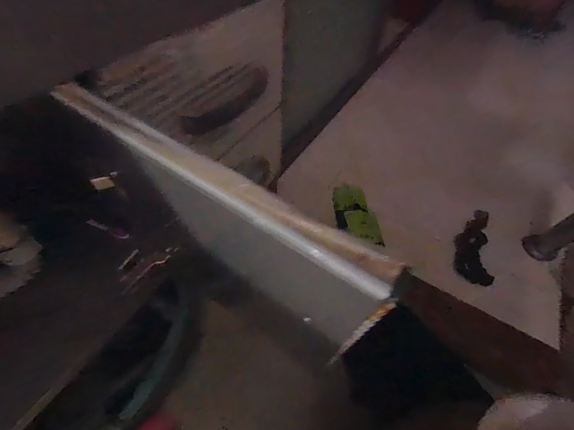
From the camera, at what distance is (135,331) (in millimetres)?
533

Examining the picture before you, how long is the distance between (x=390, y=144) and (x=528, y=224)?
1.846ft

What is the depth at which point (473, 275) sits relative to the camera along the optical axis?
0.831 meters

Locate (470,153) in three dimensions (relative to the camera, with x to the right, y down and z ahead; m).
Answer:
(0.703, -0.236, 1.076)

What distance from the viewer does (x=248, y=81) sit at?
1.069ft

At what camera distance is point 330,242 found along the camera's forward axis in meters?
0.121

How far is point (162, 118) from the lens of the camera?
25.5 centimetres

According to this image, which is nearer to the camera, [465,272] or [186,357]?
[186,357]

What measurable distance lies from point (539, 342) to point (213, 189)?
971 millimetres

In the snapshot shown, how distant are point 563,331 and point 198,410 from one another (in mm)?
911

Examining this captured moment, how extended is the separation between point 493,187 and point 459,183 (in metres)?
0.120

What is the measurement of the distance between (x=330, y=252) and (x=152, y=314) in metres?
0.565

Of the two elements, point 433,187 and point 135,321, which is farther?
point 433,187

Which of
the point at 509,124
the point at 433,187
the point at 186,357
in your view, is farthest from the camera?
the point at 433,187

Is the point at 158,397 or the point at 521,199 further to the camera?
the point at 521,199

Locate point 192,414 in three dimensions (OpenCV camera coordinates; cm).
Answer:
(-19.1, 40.2, 56.7)

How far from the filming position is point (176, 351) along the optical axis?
22.96 inches

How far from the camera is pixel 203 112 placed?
292 millimetres

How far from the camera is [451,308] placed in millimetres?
757

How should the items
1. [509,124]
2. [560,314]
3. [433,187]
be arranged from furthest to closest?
[433,187]
[509,124]
[560,314]

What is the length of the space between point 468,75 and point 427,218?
52.3 cm

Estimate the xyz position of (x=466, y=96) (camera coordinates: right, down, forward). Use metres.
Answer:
(0.642, -0.423, 1.002)

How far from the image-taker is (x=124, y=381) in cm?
49.0
